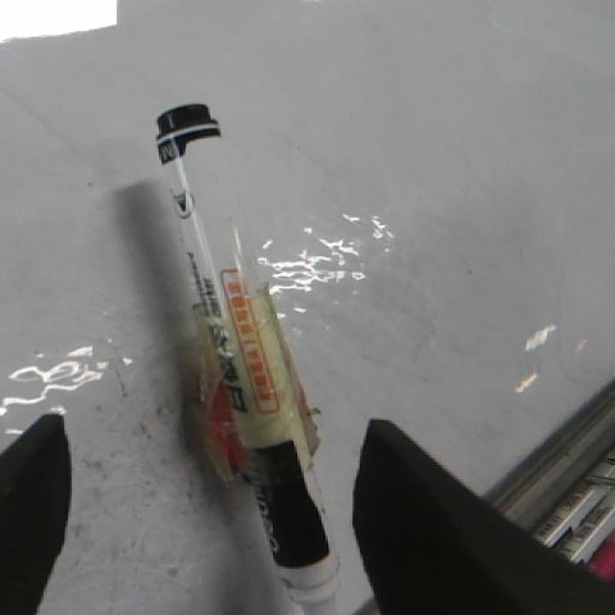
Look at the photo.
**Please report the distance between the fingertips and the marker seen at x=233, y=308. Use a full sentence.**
The Euclidean distance from the gripper fingertips to the marker seen at x=233, y=308 is 0.036 m.

